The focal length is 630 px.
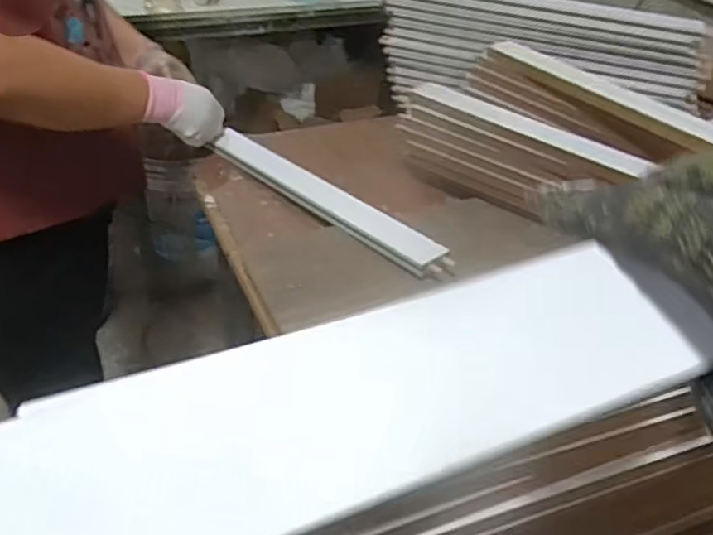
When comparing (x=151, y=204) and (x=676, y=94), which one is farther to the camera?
(x=151, y=204)

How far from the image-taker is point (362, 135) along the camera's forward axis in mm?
958

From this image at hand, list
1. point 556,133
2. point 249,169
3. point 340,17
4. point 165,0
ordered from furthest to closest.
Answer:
point 340,17
point 165,0
point 249,169
point 556,133

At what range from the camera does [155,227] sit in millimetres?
1805

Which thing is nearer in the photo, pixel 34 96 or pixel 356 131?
pixel 34 96

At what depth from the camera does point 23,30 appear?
705 millimetres

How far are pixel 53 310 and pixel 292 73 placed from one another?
3.334 feet

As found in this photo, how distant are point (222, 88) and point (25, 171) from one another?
3.484 feet

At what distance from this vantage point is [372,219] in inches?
30.00

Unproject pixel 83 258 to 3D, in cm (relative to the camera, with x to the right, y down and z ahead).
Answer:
(-45.5, -1.5, 105.3)

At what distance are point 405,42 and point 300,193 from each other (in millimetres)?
359

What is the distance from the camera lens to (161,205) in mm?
1776

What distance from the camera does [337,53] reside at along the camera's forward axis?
187.4 cm

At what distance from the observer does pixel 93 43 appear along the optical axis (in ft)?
2.728

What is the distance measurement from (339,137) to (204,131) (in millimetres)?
206

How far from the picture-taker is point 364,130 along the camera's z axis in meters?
0.960

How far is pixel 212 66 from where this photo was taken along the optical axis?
177.5 cm

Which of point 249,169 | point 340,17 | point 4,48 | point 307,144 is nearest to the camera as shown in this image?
point 4,48

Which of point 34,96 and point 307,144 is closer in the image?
point 34,96

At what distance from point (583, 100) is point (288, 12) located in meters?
0.900

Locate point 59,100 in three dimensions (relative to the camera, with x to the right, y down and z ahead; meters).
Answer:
(-0.335, -0.188, 0.713)

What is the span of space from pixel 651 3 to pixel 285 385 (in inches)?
53.36

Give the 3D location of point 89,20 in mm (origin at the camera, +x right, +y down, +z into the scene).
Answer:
(-348, -321, 823)
